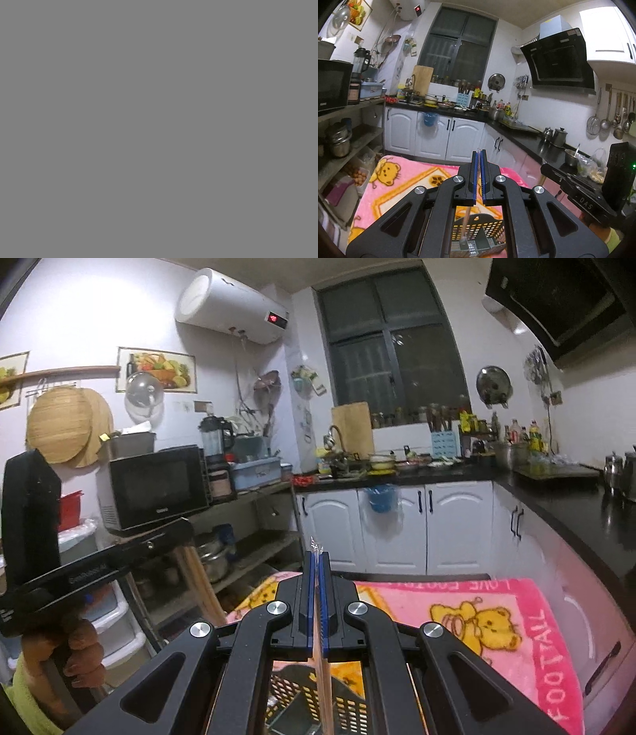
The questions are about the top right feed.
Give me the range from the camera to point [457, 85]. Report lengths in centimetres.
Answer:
About 185.8cm
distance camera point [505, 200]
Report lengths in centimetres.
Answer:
About 6.4cm
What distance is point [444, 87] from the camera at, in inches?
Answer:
About 70.0in
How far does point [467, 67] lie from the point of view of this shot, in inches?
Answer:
About 73.9in
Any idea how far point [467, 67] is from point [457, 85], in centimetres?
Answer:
About 37.5cm
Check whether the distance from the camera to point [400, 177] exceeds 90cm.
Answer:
Nope
